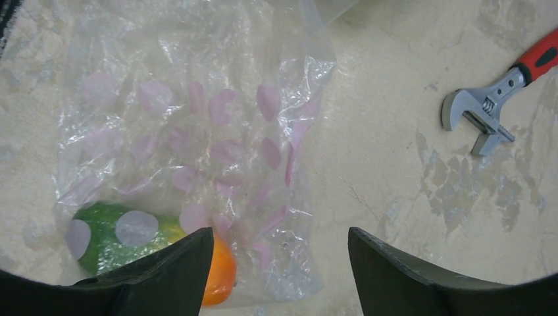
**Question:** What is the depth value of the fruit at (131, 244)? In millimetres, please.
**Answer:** 184mm.

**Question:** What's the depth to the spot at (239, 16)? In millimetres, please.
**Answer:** 256mm.

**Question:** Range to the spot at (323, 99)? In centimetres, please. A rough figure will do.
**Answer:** 28cm.

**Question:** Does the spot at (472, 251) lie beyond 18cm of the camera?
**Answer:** Yes.

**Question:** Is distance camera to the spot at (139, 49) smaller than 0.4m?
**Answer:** Yes.

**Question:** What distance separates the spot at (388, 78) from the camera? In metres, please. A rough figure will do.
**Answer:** 0.29m.

